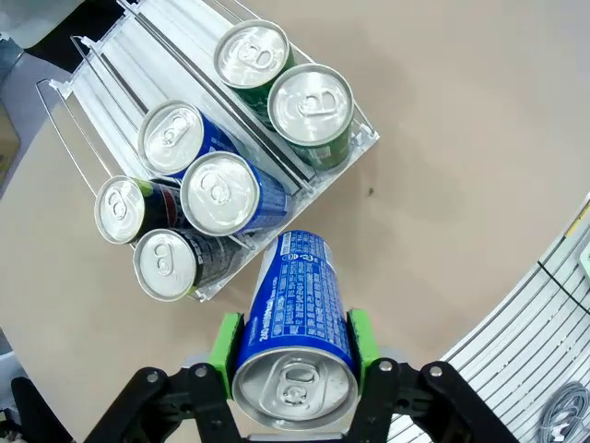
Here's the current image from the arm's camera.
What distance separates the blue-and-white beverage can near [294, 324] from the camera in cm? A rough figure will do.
12
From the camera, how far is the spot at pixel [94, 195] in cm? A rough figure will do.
37
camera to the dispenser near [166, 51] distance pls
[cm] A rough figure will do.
35
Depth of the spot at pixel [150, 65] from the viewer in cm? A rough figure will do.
35
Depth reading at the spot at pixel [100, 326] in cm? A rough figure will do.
38
